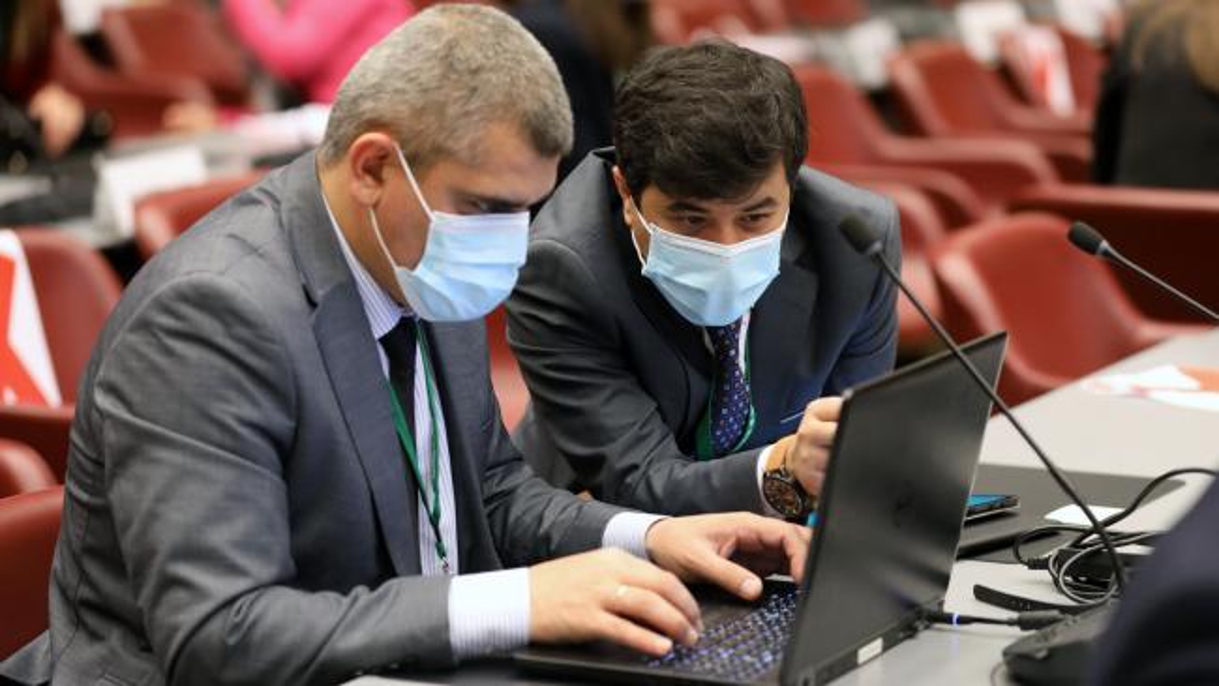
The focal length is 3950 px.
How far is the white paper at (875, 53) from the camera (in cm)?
1592.2
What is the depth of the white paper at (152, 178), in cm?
875.0
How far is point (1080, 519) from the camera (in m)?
4.883
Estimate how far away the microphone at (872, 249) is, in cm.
401.6
